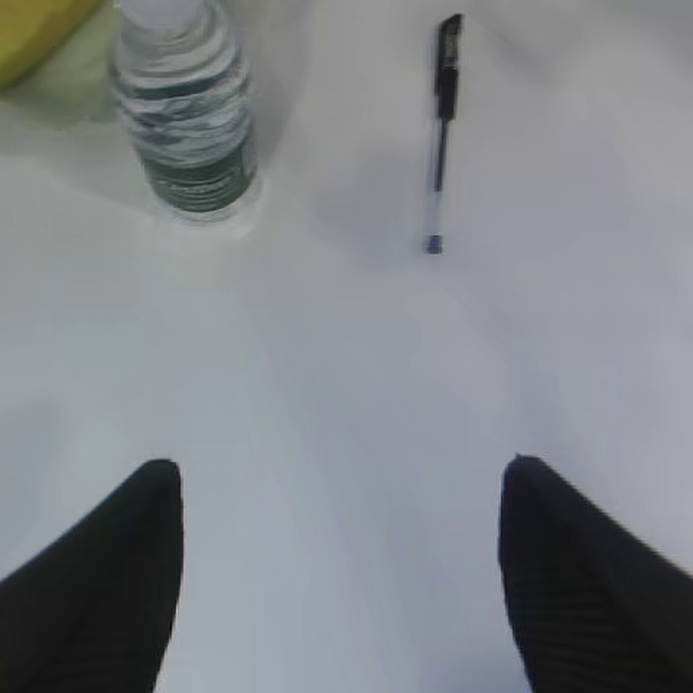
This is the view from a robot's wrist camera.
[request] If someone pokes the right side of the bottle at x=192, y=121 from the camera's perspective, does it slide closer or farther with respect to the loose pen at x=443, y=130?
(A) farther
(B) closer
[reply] (A) farther
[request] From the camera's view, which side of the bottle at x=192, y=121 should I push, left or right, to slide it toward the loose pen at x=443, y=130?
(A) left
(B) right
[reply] (A) left
